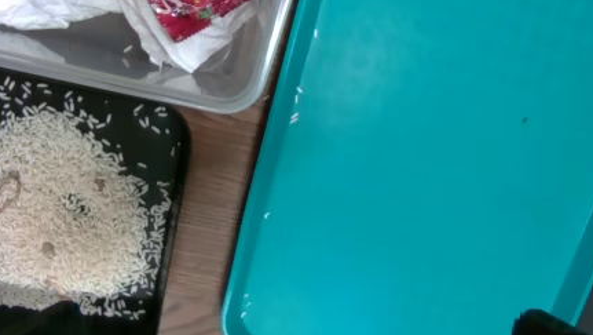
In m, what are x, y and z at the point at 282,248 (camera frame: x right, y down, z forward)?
(-0.011, 0.063, 0.346)

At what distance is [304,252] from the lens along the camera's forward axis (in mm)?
350

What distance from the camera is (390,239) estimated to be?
356 mm

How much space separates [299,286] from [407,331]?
106 mm

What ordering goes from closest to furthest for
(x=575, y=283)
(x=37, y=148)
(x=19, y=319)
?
1. (x=37, y=148)
2. (x=19, y=319)
3. (x=575, y=283)

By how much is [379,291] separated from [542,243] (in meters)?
0.147

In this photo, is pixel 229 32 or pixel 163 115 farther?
pixel 163 115

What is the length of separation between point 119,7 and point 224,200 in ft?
0.480

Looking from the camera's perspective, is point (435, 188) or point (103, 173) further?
point (435, 188)

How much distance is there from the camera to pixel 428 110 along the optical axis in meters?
0.335

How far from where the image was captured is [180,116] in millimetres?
311

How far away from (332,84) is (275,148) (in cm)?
6.1

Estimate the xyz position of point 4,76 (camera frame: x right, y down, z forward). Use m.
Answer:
(-0.190, -0.059, 0.291)

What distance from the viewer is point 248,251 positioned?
13.33 inches

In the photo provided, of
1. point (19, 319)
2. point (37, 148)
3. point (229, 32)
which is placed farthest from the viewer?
point (19, 319)

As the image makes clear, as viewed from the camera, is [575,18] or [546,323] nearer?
[546,323]

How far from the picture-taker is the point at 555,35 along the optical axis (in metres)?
0.333

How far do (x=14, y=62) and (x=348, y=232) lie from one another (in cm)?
24.4

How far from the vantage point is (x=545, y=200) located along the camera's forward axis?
1.200 feet

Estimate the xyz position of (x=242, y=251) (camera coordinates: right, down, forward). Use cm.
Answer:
(-4.0, 6.3, 33.5)

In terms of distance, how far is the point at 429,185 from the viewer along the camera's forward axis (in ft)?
1.147

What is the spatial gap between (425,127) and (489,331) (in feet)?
0.645

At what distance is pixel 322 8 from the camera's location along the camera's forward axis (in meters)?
0.307
